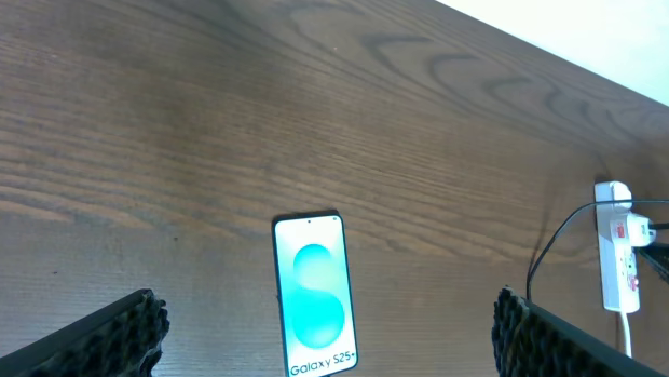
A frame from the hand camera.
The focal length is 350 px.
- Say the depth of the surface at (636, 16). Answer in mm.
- 505 millimetres
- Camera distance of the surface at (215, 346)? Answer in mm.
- 310 millimetres
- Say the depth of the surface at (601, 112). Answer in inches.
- 24.6 inches
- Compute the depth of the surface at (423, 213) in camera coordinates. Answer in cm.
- 42.7 centimetres
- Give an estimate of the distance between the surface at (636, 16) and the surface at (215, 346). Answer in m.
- 0.694 metres
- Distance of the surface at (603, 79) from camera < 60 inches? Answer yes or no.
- yes
